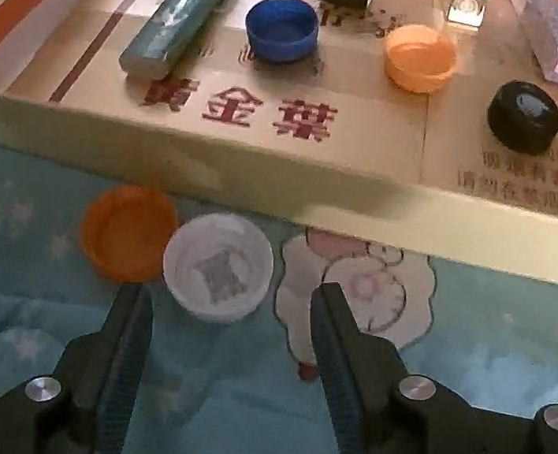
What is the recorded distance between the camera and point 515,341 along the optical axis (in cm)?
13.0

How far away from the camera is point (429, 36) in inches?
7.18

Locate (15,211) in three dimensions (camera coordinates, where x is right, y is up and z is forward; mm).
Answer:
(-92, 4, 153)

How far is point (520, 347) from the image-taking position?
128mm

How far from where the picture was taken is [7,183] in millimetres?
159

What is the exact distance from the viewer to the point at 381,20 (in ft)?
0.677

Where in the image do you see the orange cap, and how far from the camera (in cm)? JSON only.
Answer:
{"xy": [130, 233], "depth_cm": 14.1}

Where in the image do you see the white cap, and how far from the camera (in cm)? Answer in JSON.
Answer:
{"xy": [218, 266], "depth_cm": 13.8}

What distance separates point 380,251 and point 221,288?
4.9 centimetres

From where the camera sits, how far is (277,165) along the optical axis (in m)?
0.129

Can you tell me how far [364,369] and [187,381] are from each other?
0.189 feet

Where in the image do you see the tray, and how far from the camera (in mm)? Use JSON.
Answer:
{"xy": [402, 221], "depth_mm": 136}

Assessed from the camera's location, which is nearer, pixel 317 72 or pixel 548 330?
pixel 548 330

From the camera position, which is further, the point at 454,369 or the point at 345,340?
the point at 454,369

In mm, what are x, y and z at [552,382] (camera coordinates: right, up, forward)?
(80, -47, 122)

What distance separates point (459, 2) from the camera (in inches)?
7.93

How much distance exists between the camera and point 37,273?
0.465ft

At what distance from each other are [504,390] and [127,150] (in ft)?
0.436

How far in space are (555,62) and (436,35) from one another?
0.194 ft

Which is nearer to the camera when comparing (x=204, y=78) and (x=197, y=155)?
(x=197, y=155)
